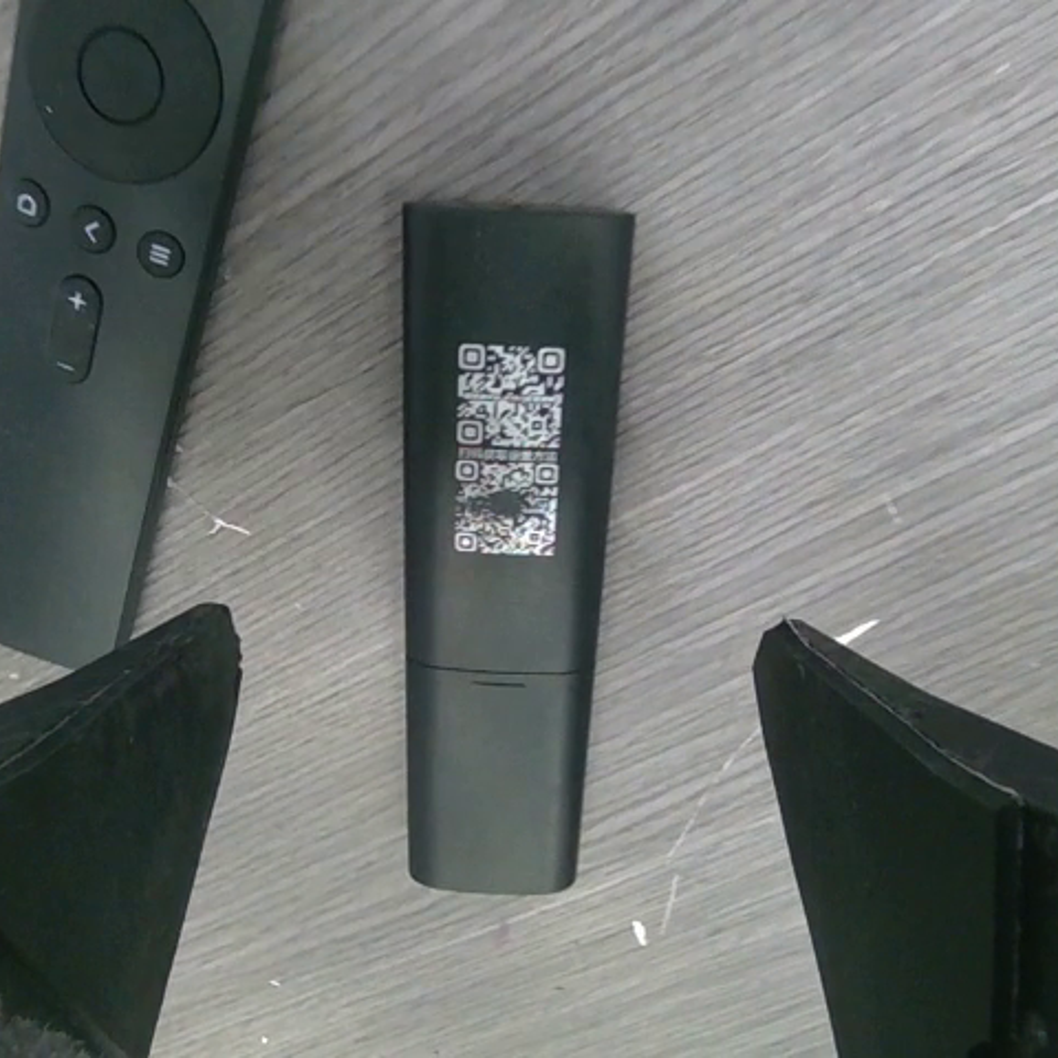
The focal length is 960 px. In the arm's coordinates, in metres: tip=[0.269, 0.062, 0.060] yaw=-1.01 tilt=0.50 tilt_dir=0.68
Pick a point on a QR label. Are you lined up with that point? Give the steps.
QR label: pixel (512, 541)
Going straight down, the gripper lands at: (511, 548)
Error right in the image ~ 0.000 m
Error up in the image ~ 0.001 m
Image right, in the arm's axes = (cos(yaw), sin(yaw)) = (cos(-1.01), sin(-1.01)) = (0.532, -0.847)
Image up, in the arm's axes = (-sin(yaw), cos(yaw)) = (0.847, 0.532)
Move = error right * image right + error up * image up = 0.000 * (0.532, -0.847) + 0.001 * (0.847, 0.532) = (0.001, 0.001) m
Target = tip + move = (0.269, 0.062) + (0.001, 0.001) = (0.270, 0.063) m
Distance to move = sqrt(0.001**2 + 0.001**2) = 0.001 m
Lined up (within 0.02 m)? 0.001 < 0.02, so yes
